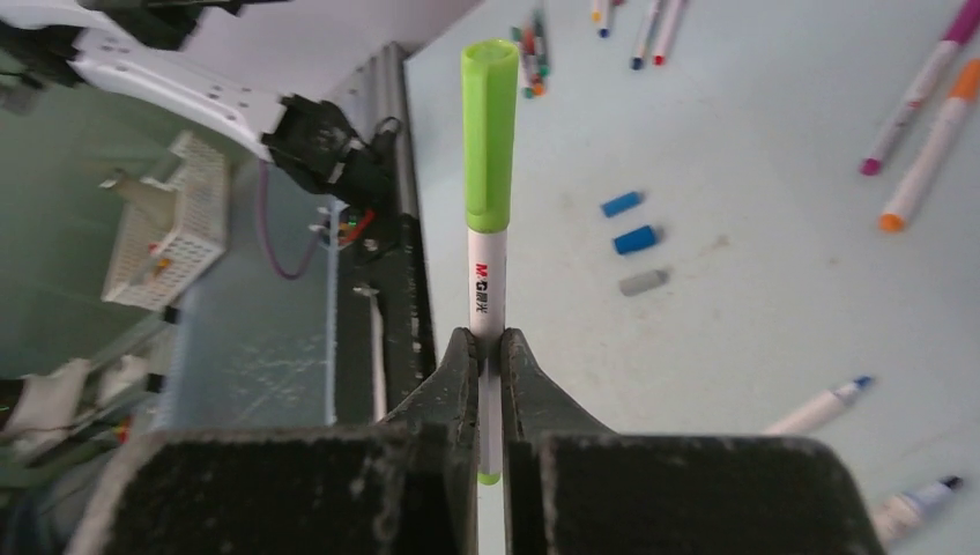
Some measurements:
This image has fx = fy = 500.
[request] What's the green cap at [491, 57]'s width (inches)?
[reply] 0.4 inches.
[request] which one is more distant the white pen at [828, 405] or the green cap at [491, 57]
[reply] The white pen.
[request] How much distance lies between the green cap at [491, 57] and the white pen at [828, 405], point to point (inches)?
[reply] 11.4 inches.
